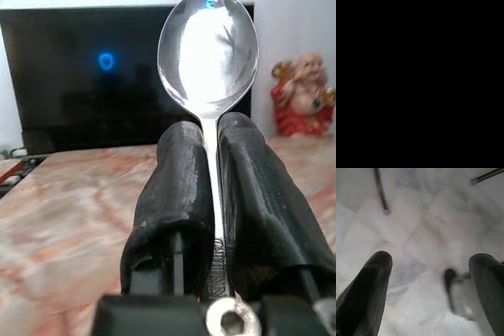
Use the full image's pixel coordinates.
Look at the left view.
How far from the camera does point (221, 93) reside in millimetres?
110

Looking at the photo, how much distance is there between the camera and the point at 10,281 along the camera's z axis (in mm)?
320

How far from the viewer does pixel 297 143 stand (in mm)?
892

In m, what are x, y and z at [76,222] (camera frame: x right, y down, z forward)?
(-0.146, 0.087, 0.448)

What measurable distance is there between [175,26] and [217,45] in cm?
1.9

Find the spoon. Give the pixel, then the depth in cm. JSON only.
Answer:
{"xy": [209, 56], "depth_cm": 11.0}

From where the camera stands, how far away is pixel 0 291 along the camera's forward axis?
30.6 cm

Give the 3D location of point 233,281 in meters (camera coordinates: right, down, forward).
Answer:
(0.017, 0.030, 0.074)

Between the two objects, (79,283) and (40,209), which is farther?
(40,209)

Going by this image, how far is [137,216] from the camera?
7.6 centimetres

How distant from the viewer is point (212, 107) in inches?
4.31

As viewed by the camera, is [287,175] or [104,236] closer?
[287,175]

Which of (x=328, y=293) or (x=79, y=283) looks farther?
(x=79, y=283)

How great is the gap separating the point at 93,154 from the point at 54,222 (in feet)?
1.444

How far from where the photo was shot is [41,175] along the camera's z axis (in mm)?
699

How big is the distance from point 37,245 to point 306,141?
33.36 inches

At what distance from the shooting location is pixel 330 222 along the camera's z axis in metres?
0.413

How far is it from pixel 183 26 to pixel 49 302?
0.292 m
